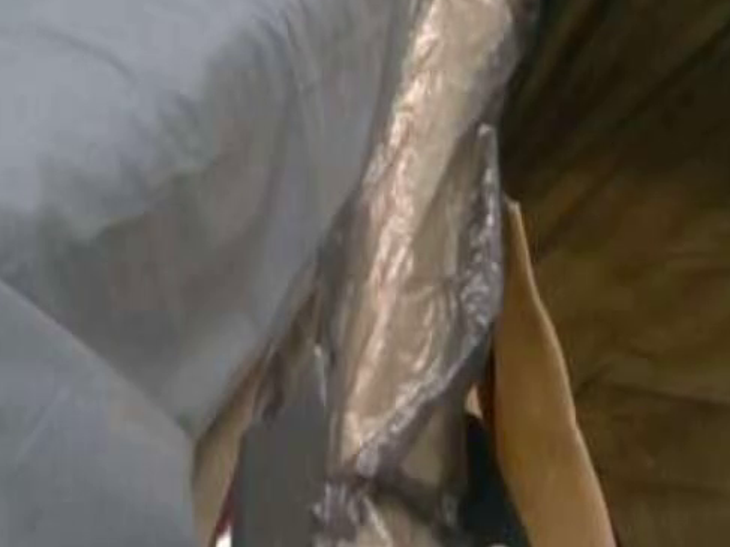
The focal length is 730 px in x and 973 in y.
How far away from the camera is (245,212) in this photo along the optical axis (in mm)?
527

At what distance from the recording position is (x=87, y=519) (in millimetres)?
333

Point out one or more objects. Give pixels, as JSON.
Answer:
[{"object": "bin", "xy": [543, 460]}]

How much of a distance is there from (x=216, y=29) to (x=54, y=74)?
12.3 centimetres

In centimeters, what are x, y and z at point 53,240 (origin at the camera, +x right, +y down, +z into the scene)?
(-15.1, -1.2, 34.9)

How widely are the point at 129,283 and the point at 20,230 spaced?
3.11 inches

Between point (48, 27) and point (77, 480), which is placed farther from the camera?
point (48, 27)

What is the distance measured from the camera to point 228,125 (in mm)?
492

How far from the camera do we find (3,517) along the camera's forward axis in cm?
31.3

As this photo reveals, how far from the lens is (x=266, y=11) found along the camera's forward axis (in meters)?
0.560

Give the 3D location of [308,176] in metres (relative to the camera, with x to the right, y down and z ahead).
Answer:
(-0.047, -0.059, 0.623)

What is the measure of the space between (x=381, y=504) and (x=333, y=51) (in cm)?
57.7

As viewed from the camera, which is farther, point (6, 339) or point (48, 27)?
point (48, 27)

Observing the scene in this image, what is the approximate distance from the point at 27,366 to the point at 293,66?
0.315 meters

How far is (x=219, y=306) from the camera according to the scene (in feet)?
1.670

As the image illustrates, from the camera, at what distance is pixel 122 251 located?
0.395 meters

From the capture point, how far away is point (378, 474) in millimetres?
101
